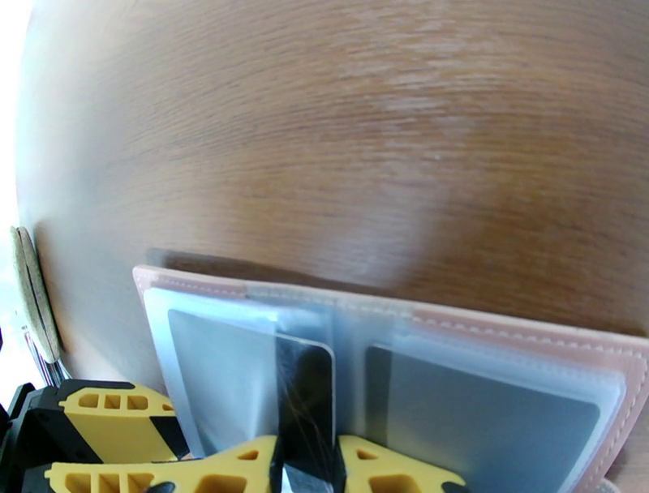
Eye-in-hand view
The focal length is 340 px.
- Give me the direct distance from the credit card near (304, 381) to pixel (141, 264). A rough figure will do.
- 9 cm
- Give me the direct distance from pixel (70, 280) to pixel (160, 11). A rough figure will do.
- 20 cm
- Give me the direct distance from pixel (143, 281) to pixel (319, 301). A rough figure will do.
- 8 cm
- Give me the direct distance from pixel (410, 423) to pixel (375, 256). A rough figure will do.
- 4 cm
